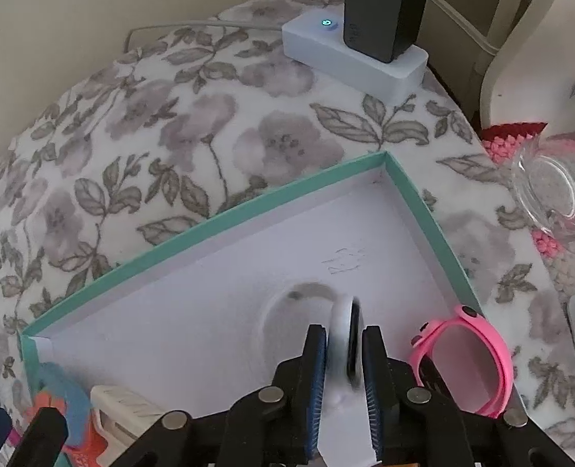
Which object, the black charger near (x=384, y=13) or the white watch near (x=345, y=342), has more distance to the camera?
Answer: The black charger.
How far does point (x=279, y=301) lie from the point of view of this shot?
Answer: ~16.9 cm.
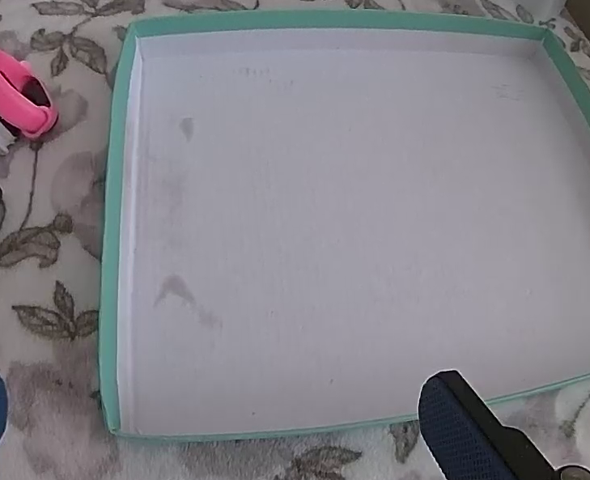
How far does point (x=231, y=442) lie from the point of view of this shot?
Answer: ~19.6 cm.
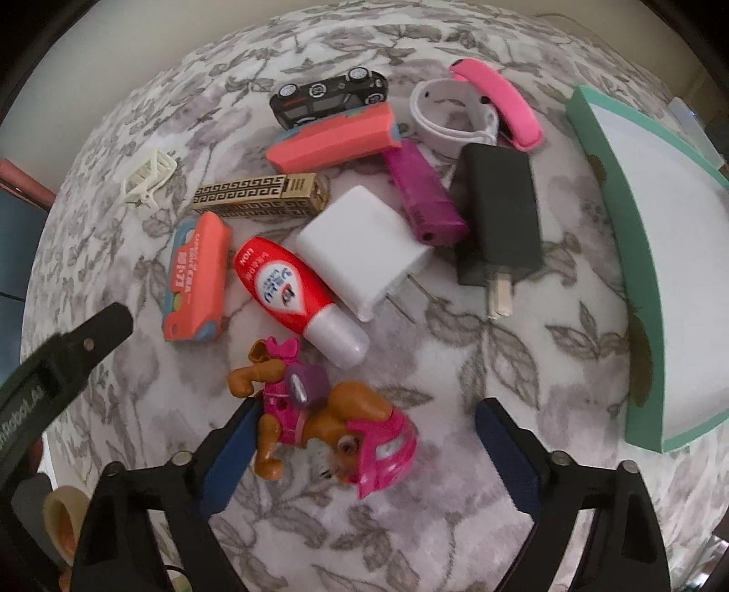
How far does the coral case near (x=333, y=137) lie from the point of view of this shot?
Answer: ~11.7 cm.
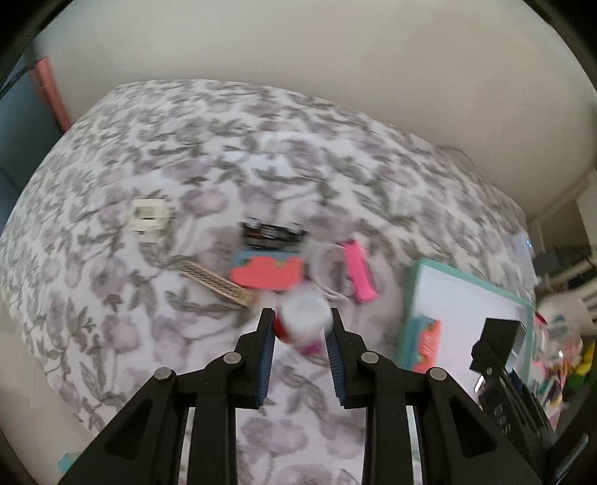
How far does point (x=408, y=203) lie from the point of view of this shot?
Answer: ~30.7 cm.
